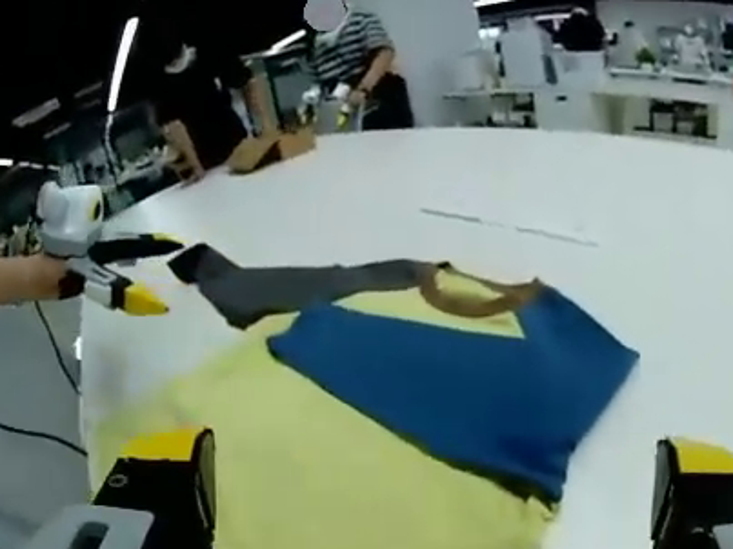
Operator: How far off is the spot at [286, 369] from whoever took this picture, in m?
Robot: roughly 0.346 m
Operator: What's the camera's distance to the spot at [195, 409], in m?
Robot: roughly 0.320 m
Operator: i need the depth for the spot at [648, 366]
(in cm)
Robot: roughly 23.1 cm
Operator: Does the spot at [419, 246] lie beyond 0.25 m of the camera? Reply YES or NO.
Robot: YES
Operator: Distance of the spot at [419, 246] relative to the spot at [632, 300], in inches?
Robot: roughly 11.0 in
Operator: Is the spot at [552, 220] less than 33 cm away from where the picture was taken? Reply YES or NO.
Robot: NO
